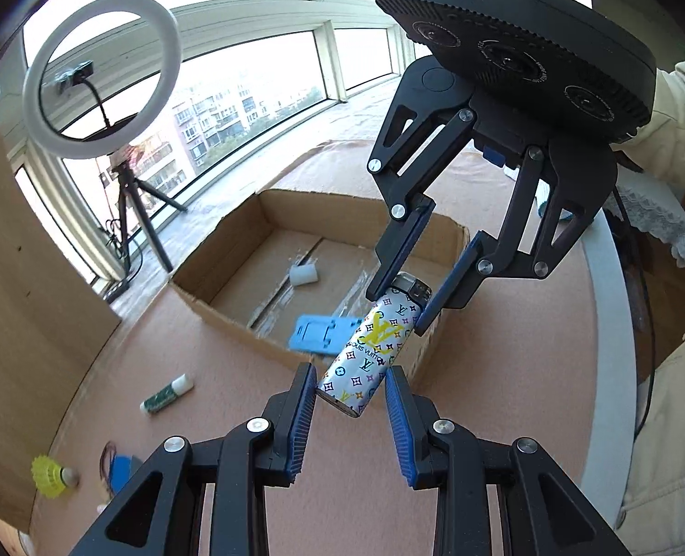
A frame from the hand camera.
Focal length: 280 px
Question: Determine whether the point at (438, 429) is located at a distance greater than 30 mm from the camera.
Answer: yes

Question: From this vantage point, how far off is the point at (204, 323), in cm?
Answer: 29.5 cm

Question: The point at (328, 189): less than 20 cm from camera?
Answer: no

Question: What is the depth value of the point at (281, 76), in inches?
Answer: 27.3 in

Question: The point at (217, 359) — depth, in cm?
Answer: 25.9 cm

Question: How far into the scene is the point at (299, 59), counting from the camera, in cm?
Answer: 71.9 cm

